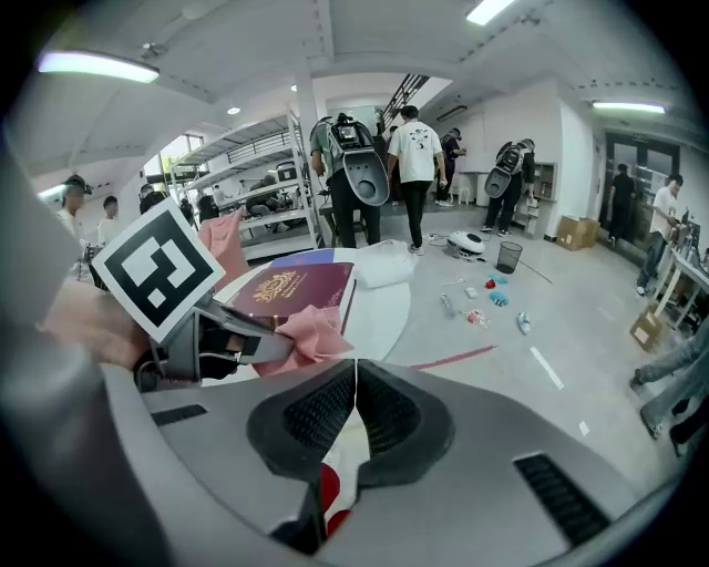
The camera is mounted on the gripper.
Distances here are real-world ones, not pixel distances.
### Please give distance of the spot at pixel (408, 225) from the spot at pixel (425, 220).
31.7 cm

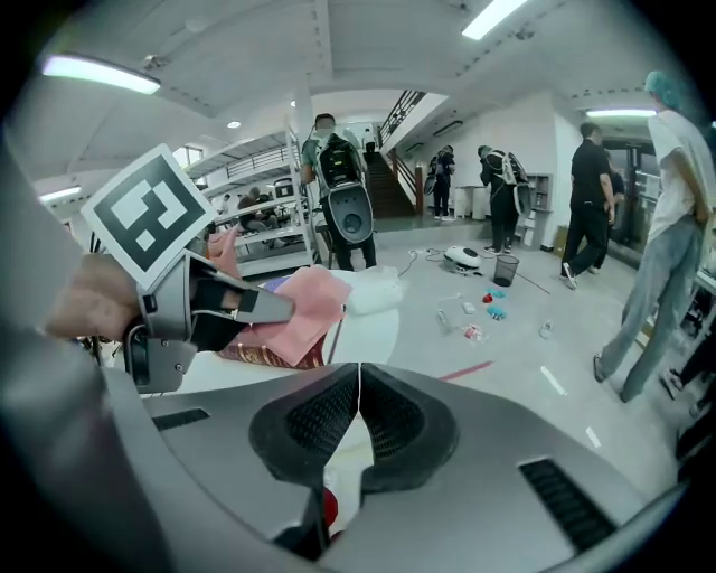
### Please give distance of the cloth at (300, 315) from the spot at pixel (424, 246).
276.1 cm

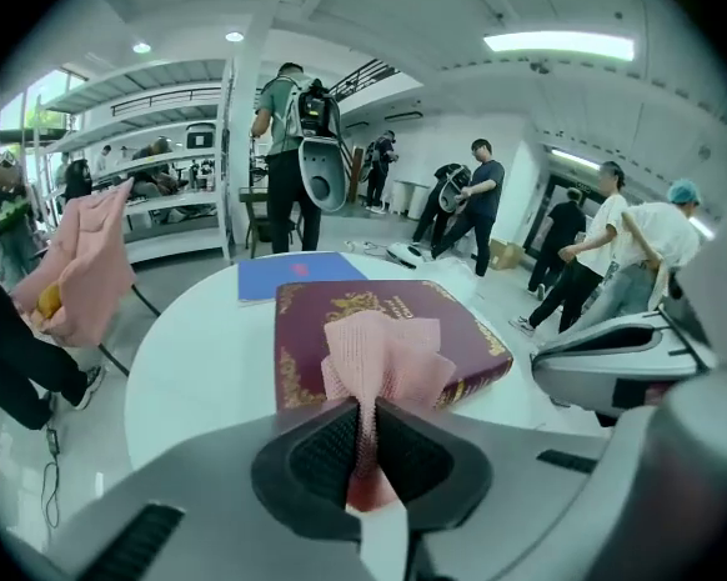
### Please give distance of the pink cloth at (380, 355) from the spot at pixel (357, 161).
493.4 cm

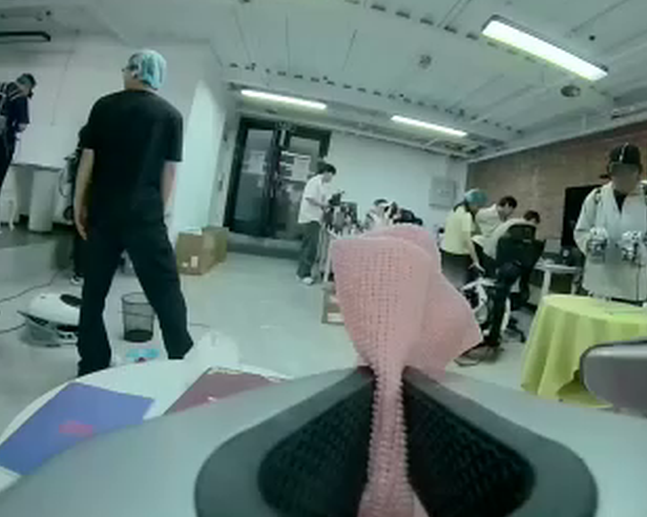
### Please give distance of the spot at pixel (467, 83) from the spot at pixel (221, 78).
347.4 cm

